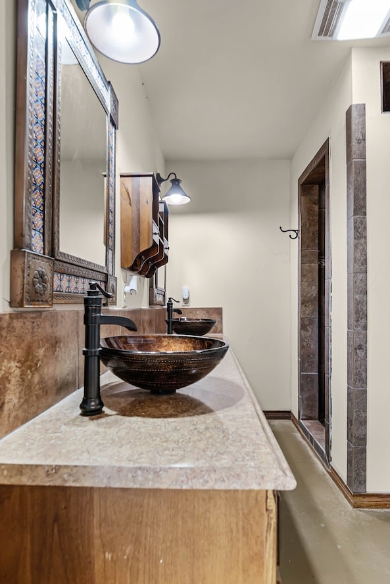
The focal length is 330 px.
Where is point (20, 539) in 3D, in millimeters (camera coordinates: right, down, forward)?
(-305, 435, 562)

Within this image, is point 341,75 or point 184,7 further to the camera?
point 341,75

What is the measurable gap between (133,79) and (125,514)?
2211 mm

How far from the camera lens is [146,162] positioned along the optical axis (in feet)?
7.92

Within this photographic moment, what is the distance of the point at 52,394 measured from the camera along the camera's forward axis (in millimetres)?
838

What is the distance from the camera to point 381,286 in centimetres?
194

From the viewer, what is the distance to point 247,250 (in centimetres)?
348

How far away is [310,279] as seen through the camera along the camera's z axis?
3.05m

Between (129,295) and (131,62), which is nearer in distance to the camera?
(131,62)

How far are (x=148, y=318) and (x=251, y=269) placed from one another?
5.46ft

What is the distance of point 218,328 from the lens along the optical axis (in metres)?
3.41

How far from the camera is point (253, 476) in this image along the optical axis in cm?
51

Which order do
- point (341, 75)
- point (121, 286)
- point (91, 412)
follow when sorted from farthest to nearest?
point (341, 75) > point (121, 286) > point (91, 412)

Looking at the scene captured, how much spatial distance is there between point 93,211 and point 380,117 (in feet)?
5.99

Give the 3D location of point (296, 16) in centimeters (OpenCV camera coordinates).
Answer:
(54, -145, 176)

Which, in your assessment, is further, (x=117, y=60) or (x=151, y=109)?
(x=151, y=109)

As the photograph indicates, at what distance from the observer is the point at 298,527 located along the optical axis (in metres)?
1.73

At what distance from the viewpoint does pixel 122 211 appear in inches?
65.5

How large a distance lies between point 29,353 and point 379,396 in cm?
195

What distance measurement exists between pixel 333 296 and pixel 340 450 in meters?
1.02

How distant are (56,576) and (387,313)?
1.98 meters

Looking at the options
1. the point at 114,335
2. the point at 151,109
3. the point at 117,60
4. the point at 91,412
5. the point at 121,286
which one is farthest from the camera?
the point at 151,109

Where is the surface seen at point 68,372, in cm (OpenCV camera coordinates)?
(-36, 23, 93)
